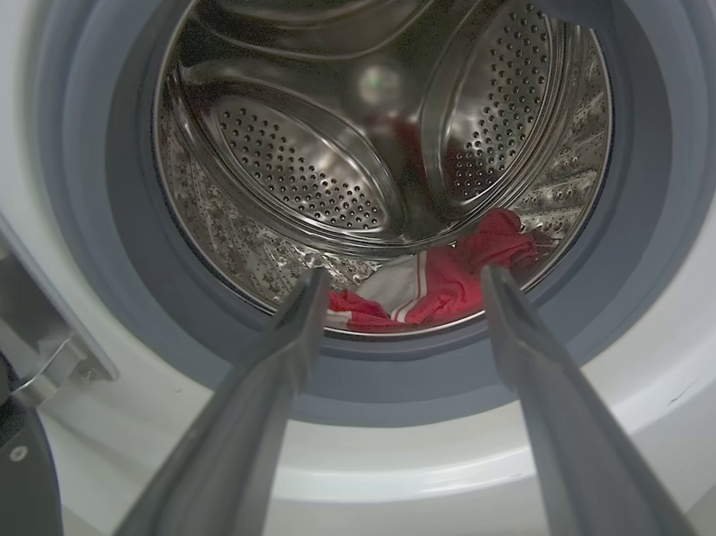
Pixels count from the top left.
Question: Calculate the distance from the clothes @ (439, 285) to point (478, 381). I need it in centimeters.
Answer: 15.3 cm.

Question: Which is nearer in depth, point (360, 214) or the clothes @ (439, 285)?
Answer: The clothes @ (439, 285).

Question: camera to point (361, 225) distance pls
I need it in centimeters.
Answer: 65.3 cm.

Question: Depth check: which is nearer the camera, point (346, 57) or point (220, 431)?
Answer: Point (220, 431).

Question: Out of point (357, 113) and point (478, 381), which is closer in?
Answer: Point (478, 381).

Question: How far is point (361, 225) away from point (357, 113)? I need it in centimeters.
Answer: 18.5 cm.

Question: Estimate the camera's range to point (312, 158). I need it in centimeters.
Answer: 58.8 cm.

